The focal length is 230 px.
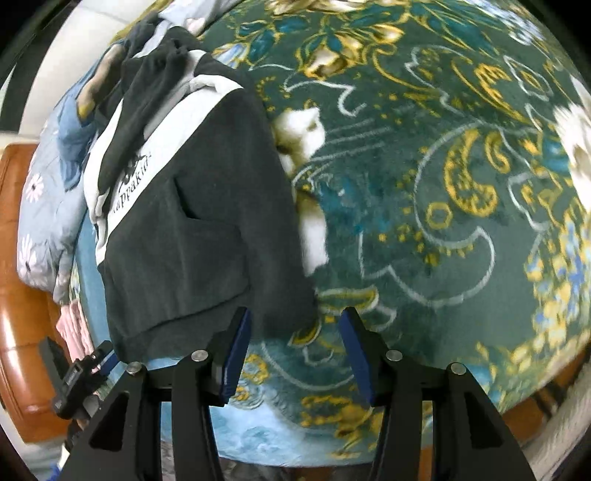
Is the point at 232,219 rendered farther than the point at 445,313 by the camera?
Yes

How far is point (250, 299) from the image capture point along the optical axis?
159 millimetres

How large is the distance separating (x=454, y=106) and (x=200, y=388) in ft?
0.673

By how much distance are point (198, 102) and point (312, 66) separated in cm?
11.5

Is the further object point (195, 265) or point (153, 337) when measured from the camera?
point (153, 337)

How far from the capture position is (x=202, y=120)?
6.36 inches

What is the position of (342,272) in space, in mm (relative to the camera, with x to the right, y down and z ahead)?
(29, 13, 141)

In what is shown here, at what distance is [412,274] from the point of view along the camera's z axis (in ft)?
0.405

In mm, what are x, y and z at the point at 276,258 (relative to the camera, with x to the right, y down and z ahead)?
(-13, 5, 150)

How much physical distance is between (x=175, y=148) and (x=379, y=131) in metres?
0.183

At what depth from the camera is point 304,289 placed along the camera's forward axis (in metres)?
0.149

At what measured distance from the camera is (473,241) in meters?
0.106

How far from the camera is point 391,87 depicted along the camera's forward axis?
120 mm

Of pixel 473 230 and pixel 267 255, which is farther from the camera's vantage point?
pixel 267 255

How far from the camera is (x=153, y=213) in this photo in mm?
181

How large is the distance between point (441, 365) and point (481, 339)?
1.29 inches

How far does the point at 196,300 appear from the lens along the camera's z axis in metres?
0.170
